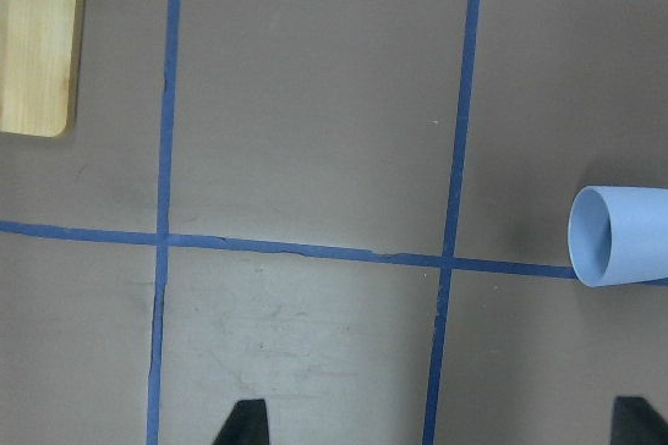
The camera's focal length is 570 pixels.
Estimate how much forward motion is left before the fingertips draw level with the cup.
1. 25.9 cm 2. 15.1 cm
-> 1. 25.9 cm
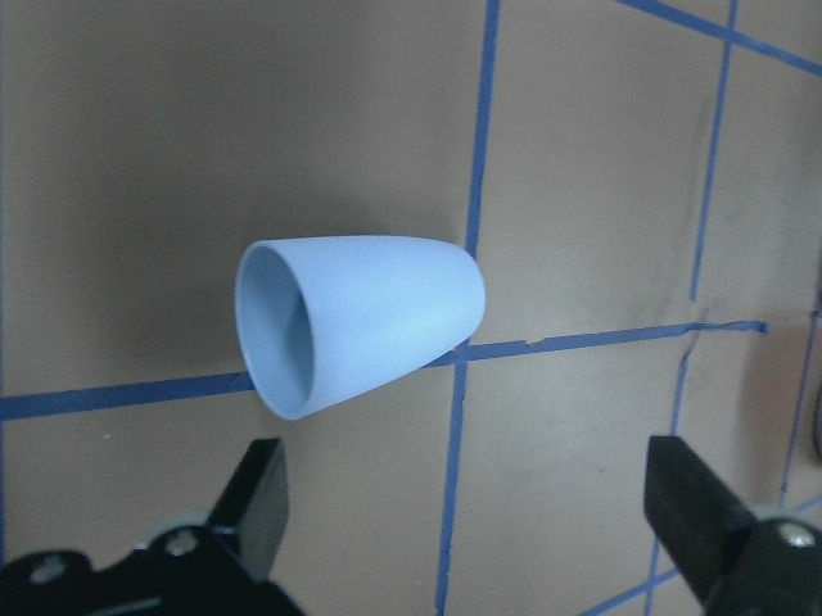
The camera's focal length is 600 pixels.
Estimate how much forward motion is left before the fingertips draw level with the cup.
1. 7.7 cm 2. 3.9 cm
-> 1. 7.7 cm
